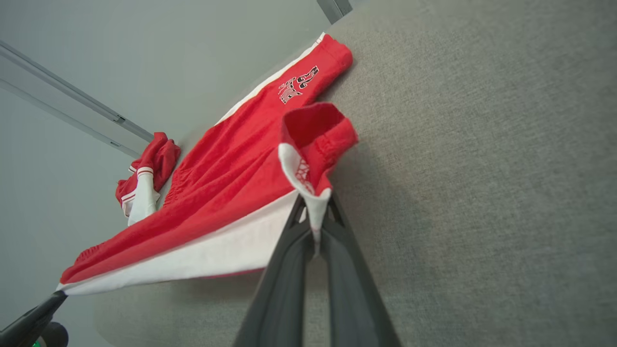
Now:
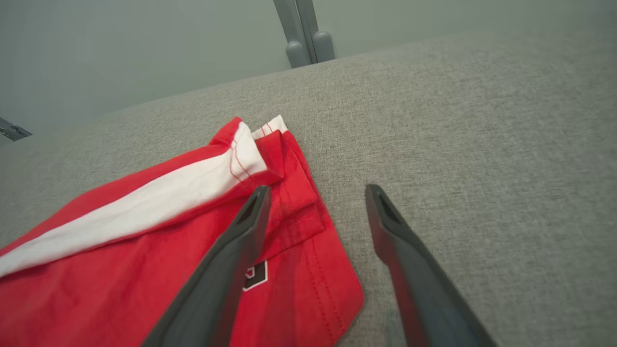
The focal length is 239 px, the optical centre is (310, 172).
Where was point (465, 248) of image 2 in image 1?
[396, 28]
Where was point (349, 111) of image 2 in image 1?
[355, 17]
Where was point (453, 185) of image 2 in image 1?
[396, 14]
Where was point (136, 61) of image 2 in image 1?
[242, 79]
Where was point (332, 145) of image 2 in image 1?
[347, 32]
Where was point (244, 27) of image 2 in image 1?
[302, 29]
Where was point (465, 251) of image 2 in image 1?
[396, 29]
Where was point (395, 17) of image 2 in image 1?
out of view
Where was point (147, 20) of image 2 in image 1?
[245, 48]
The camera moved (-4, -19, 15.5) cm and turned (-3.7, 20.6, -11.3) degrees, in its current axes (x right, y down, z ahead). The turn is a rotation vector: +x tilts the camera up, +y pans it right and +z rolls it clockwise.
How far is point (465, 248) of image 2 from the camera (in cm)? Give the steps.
In image 1: (396, 28)
Lens distortion: small
With the camera's turn undone = (396, 28) rotated by (3.7, -20.6, 11.3) degrees = (335, 30)
Disparity in y = 30 - 248 = -218 px
Pixels from centre = 30 - 172 = -142 px
Depth = (focal length * move down - pixels from centre * move ahead) / disparity = (239 * (-19) - (-142) * 15.5) / (-218) = (-4541 - (-2201)) / (-218) = -2340 / (-218) = 10.7 cm
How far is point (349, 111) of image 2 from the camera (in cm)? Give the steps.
In image 1: (355, 17)
Lens distortion: small
With the camera's turn undone = (355, 17) rotated by (3.7, -20.6, 11.3) degrees = (301, 2)
Disparity in y = 2 - 111 = -109 px
Pixels from centre = 2 - 172 = -170 px
Depth = (focal length * move down - pixels from centre * move ahead) / disparity = (239 * (-19) - (-170) * 15.5) / (-109) = (-4541 - (-2635)) / (-109) = -1906 / (-109) = 17.5 cm
